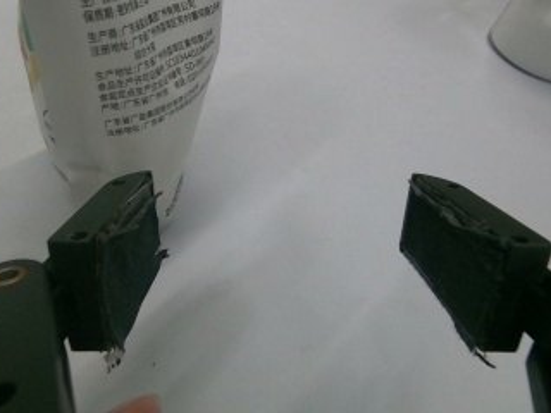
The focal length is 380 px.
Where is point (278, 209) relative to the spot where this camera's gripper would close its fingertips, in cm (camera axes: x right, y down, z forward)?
(0.2, 0.6, 5.6)

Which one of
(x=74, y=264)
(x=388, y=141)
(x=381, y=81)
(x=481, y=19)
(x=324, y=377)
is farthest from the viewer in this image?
(x=481, y=19)

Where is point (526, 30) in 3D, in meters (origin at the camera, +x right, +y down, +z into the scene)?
(0.177, -0.125, 0.272)

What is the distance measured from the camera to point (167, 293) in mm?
131

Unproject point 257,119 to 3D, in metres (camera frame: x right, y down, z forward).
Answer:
(-0.010, -0.045, 0.194)

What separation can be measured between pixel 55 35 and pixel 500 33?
1.046 ft

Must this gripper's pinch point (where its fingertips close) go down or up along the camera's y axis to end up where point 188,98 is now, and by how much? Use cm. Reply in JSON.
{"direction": "up", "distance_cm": 2.9}

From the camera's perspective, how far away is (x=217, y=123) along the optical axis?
18.6 cm

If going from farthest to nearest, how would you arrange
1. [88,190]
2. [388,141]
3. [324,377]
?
1. [388,141]
2. [324,377]
3. [88,190]

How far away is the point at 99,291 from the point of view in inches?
2.72

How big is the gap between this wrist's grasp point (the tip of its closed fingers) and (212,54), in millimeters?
49

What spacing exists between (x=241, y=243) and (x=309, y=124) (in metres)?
0.083

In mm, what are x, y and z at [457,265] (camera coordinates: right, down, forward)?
(40, 13, 84)

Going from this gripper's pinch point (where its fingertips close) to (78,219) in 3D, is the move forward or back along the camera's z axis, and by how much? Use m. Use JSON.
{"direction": "back", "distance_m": 0.034}

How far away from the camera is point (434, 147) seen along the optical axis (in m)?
0.212

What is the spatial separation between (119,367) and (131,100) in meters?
0.081

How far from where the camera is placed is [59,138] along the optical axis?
0.098 m

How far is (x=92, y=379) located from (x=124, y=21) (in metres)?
0.101

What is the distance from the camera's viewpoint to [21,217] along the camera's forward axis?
0.443 feet

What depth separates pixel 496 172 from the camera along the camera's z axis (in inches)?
8.29

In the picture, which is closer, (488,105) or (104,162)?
(104,162)

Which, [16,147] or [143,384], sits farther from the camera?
[16,147]

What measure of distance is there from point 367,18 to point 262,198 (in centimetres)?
19.9

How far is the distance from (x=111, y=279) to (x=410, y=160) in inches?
6.68

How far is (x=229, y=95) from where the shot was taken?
0.200 m

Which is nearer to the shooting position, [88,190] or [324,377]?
[88,190]

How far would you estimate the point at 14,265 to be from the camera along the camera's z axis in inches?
2.73
